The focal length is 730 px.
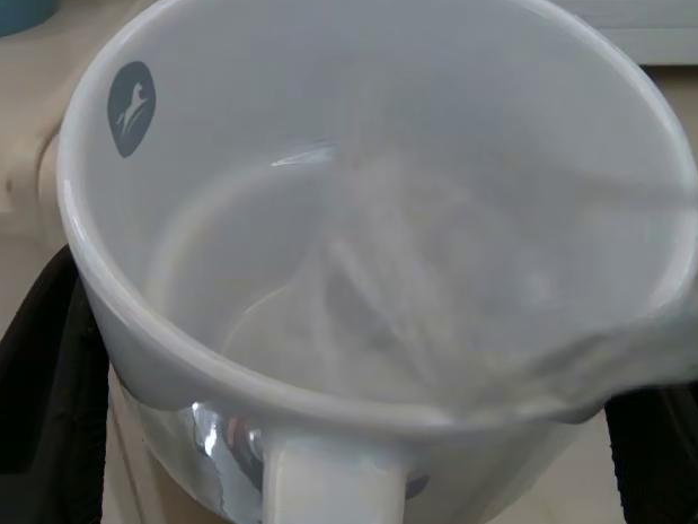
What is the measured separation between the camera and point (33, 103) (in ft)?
1.314

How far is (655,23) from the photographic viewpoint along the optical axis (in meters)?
0.409

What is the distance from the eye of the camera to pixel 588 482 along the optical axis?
54.6 cm

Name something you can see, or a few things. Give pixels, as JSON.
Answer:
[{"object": "cup", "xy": [377, 210]}]

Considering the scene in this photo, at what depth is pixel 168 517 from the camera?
0.484m

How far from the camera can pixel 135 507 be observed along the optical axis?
1.530ft

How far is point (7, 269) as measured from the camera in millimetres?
340
